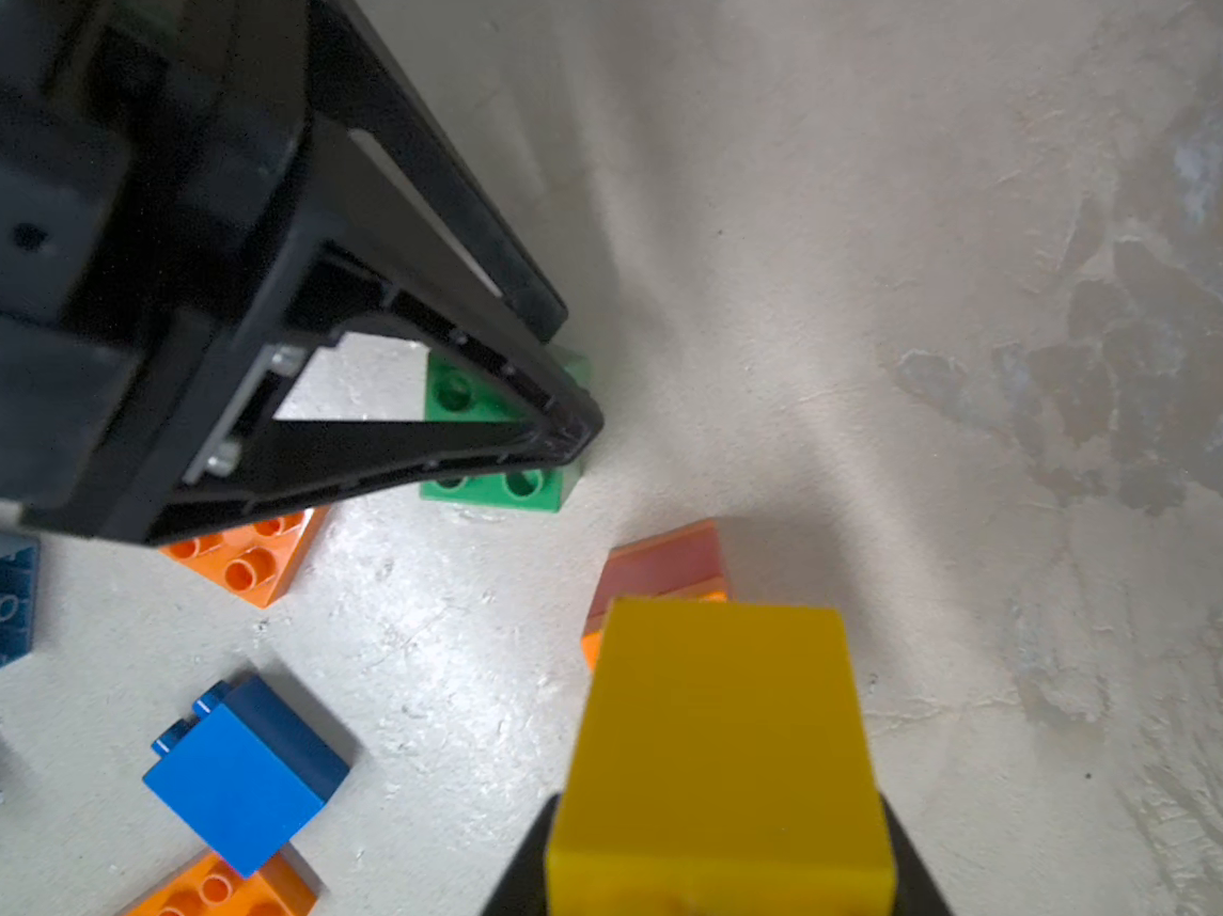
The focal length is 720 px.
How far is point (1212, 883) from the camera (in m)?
0.234
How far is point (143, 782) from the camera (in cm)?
19.5
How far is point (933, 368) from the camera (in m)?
0.206
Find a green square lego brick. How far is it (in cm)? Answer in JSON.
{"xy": [455, 398], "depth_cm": 16.8}
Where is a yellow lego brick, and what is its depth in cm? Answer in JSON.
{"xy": [718, 861], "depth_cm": 7.1}
